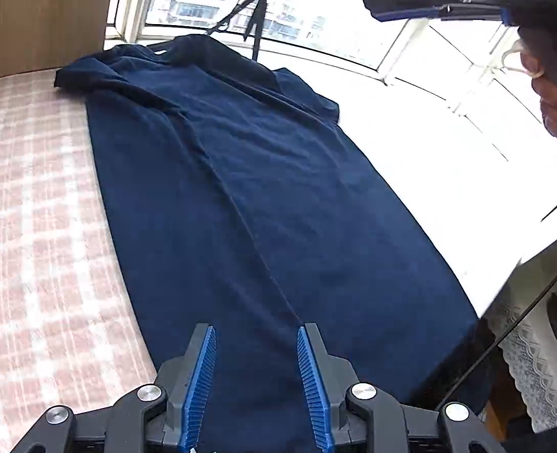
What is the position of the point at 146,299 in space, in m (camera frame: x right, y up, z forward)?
(-0.099, -0.054, 0.219)

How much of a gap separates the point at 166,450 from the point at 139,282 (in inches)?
7.33

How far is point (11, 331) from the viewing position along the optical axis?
6.03 inches

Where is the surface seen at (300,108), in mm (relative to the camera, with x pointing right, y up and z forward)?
(37, 192, 487)

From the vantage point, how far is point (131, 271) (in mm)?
227

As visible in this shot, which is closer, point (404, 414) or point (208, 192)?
point (404, 414)

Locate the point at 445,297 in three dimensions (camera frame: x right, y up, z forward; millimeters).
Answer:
(220, -89, 367)

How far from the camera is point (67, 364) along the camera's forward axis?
162 millimetres

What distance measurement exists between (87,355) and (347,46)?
1042 mm

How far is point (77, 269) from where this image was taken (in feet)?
0.676

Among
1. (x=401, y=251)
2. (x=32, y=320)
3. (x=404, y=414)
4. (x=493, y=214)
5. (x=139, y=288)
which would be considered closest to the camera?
(x=404, y=414)

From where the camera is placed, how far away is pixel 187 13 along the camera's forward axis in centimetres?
57.5

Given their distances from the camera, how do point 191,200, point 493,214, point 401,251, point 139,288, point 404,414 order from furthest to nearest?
1. point 493,214
2. point 401,251
3. point 191,200
4. point 139,288
5. point 404,414

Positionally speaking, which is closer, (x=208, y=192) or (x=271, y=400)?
(x=271, y=400)

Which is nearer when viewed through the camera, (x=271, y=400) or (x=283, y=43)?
(x=271, y=400)

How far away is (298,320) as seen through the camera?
257 millimetres

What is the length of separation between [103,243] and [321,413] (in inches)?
8.80

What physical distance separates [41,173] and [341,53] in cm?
93.6

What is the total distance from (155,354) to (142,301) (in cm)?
4.2

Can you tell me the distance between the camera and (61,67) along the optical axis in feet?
1.145

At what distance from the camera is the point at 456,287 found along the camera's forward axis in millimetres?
391

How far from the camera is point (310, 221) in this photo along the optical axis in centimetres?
34.2

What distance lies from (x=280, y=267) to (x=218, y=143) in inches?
6.69
